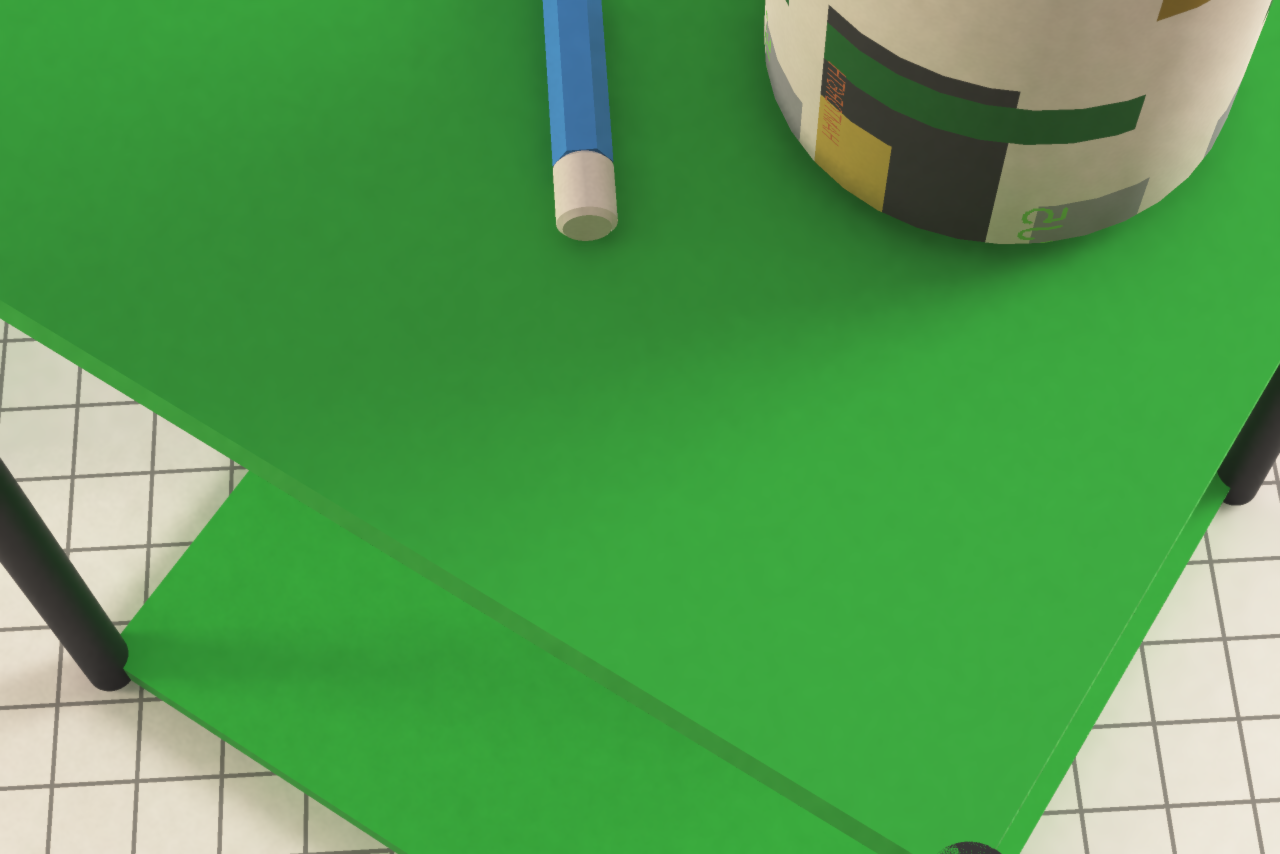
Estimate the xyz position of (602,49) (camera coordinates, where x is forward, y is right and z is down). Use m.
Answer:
(0.374, -0.006, -0.064)

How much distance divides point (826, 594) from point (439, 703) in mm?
286

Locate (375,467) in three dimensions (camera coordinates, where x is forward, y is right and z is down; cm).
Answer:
(34.7, -4.2, 0.6)

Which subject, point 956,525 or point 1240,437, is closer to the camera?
point 956,525

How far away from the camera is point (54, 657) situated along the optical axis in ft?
2.048

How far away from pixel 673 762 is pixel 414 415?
0.874 feet

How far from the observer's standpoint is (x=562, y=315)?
1.175 feet

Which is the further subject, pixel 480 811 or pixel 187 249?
pixel 480 811

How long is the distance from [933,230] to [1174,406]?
0.048 metres

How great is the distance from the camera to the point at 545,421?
1.148ft

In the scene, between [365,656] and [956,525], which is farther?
[365,656]

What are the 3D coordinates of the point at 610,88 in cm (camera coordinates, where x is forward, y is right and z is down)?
(37.7, -0.5, -5.8)

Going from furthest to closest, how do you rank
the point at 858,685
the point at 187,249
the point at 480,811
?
the point at 480,811 → the point at 187,249 → the point at 858,685

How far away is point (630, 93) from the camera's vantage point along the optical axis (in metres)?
0.377

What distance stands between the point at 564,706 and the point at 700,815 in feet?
0.159

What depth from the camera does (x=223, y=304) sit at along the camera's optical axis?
0.360 meters

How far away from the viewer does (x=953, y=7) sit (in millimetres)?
304

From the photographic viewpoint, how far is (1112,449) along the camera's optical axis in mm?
346

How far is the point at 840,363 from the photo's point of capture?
353 mm

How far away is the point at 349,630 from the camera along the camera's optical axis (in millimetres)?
615

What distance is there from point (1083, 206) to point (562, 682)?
295 mm

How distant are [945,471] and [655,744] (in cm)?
27.0

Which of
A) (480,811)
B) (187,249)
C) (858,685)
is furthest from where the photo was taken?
(480,811)
